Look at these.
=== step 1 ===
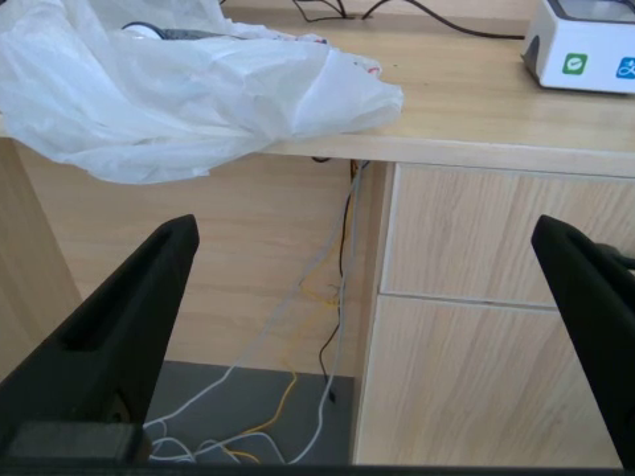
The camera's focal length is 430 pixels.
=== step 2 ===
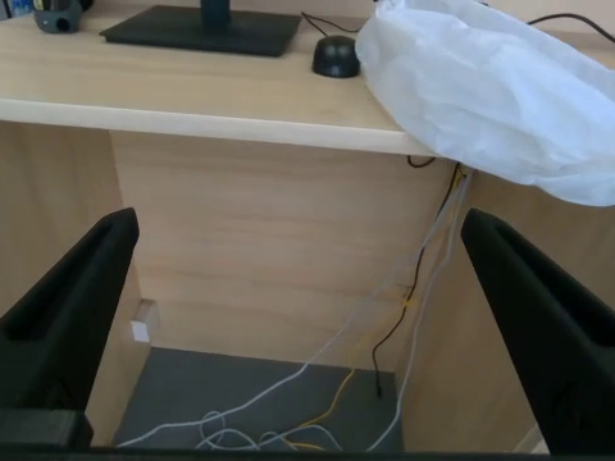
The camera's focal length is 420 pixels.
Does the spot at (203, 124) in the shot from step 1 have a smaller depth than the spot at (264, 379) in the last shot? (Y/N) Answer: Y
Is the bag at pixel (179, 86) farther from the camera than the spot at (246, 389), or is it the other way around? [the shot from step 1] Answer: spot at (246, 389)
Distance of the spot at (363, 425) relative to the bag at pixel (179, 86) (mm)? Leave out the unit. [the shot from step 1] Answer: 445
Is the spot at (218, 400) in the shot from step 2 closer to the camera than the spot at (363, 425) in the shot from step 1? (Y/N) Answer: N
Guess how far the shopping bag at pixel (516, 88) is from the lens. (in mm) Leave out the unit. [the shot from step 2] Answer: 273
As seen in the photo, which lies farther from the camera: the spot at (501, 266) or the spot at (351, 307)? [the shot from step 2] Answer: spot at (351, 307)
